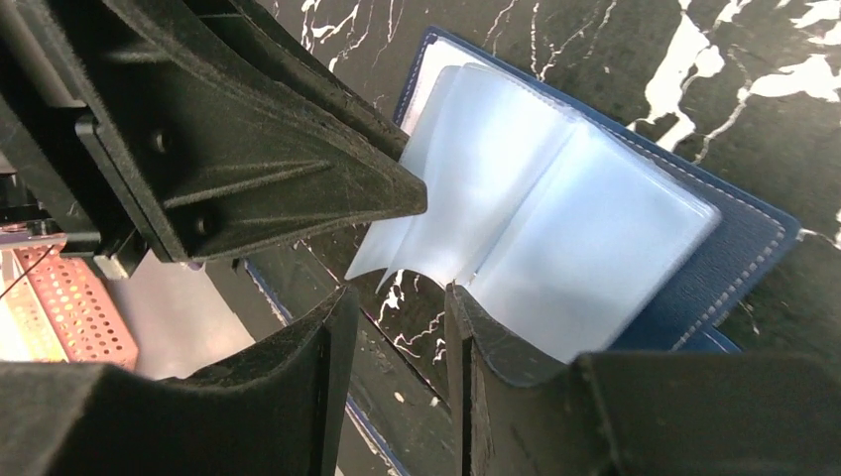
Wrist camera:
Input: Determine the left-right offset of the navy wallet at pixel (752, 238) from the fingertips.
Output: 10.8 cm to the right
